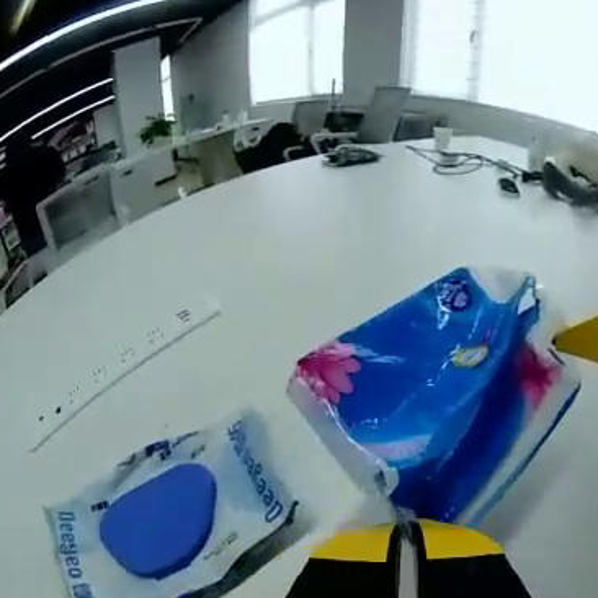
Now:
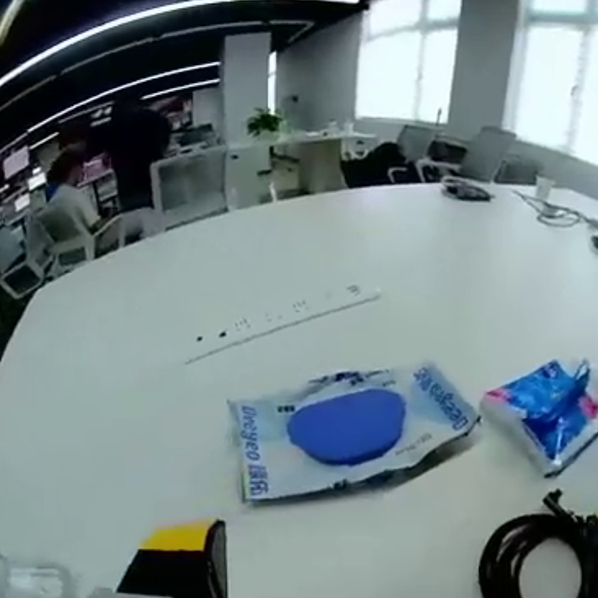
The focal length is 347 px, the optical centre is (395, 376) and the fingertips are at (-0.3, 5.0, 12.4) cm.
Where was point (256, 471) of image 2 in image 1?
[81, 591]
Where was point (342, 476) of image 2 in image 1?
[152, 596]
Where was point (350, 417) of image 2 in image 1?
[157, 511]
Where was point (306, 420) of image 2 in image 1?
[116, 521]
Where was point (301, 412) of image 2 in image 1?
[112, 508]
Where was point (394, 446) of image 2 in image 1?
[203, 550]
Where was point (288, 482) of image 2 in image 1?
out of view
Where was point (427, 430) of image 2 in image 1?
[234, 526]
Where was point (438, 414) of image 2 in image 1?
[250, 496]
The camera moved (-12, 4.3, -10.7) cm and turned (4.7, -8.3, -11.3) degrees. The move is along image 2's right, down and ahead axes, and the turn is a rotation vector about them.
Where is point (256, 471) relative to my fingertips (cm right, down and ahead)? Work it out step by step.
Match in image 1: (81, 591)
Lens distortion: too large to triangulate
Depth by eye: about 26.1 cm
Right of the camera: about -11.4 cm
Down from the camera: about 7.8 cm
From the fingertips = (right, down, depth) - fingertips = (-11.4, 7.8, 26.1) - (-0.3, 5.0, 12.4) = (-11.1, 2.8, 13.7) cm
If I closed now, would that point be between the fingertips? no
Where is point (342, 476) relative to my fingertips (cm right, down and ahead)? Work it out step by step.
Match in image 1: (152, 596)
Lens distortion: too large to triangulate
Depth by eye: about 27.2 cm
Right of the camera: about -4.4 cm
Down from the camera: about 8.1 cm
From the fingertips = (right, down, depth) - fingertips = (-4.4, 8.1, 27.2) - (-0.3, 5.0, 12.4) = (-4.1, 3.1, 14.8) cm
If I closed now, would that point be between the fingertips? no
